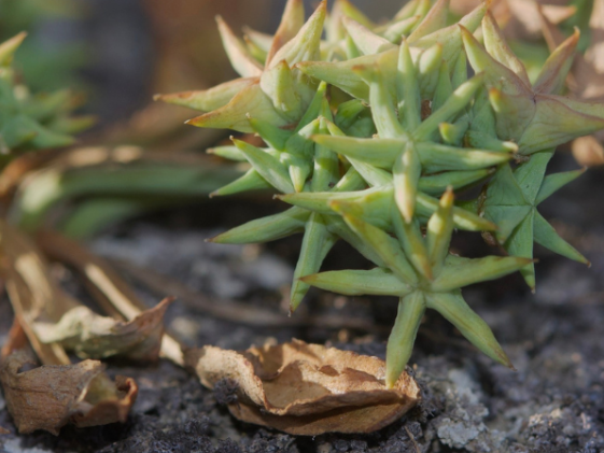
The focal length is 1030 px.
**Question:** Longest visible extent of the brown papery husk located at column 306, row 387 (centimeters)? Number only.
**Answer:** 1.6

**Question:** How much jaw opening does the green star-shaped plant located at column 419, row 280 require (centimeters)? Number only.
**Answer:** 1.5

